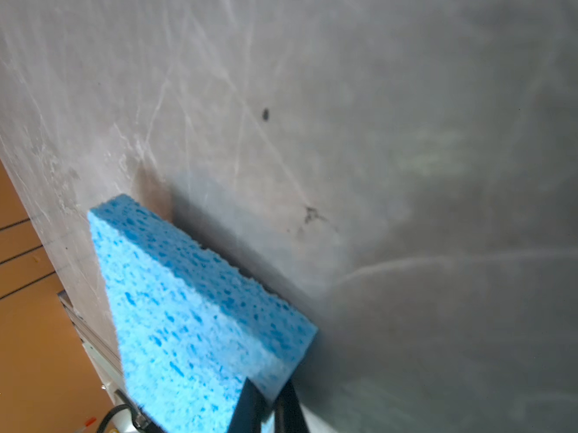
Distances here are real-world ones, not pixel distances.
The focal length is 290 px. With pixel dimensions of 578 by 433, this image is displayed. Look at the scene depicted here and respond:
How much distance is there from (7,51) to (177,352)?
0.17 meters

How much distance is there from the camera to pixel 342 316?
0.07m

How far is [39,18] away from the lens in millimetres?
105

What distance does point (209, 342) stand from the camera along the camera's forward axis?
81 mm

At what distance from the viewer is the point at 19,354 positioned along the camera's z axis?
0.35 metres

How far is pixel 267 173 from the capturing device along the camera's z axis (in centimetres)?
6.7

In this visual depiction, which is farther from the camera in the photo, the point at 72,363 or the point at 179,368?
the point at 72,363

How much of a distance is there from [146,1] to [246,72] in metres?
0.04

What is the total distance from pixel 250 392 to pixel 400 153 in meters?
0.07

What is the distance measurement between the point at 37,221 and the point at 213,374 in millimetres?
288

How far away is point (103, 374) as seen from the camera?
0.38m

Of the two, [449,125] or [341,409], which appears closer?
[449,125]

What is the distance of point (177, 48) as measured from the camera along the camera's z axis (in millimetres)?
69

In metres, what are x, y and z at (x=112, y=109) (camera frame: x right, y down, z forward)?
(-0.062, -0.035, 0.098)

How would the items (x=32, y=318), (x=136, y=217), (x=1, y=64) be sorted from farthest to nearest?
(x=32, y=318) → (x=1, y=64) → (x=136, y=217)

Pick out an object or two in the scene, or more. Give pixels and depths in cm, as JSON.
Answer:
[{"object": "blue sponge", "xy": [185, 312], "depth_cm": 8.1}]

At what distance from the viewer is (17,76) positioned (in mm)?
146

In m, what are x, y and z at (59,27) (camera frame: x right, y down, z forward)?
(-0.082, -0.063, 0.099)
